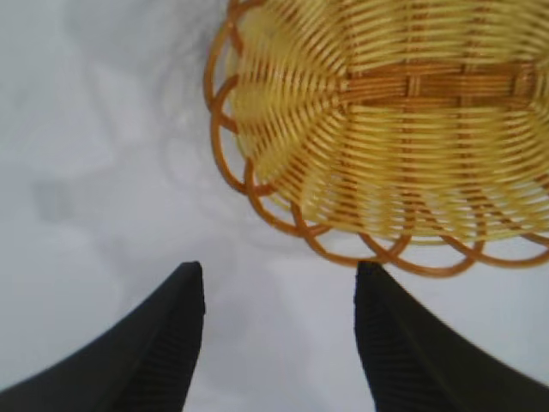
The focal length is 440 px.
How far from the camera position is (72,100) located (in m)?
0.210

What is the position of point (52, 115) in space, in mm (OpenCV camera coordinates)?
(-108, -38, 212)

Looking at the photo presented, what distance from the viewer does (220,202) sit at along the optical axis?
0.224m

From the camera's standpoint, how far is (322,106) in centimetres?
17.8

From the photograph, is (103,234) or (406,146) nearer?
(406,146)

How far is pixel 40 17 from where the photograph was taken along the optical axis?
19.9cm

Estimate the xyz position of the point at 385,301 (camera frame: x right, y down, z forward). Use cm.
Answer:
(2.3, 2.3, 9.7)

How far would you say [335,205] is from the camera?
0.606ft

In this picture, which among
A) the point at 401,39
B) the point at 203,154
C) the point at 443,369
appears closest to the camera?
the point at 443,369

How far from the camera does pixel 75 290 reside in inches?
9.52

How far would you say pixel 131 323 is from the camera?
87mm

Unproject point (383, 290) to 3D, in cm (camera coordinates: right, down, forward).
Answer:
(2.4, 2.2, 10.2)

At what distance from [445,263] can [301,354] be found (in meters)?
0.094

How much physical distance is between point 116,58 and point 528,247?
0.221m

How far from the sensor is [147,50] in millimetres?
202

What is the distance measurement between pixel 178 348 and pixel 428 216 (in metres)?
0.123

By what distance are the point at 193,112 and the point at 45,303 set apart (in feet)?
0.448

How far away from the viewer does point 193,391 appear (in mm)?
262

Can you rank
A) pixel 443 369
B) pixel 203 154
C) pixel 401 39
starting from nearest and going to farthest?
pixel 443 369 → pixel 401 39 → pixel 203 154

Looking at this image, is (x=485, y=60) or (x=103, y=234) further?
(x=103, y=234)

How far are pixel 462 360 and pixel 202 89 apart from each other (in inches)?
6.55

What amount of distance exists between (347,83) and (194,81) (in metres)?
0.073
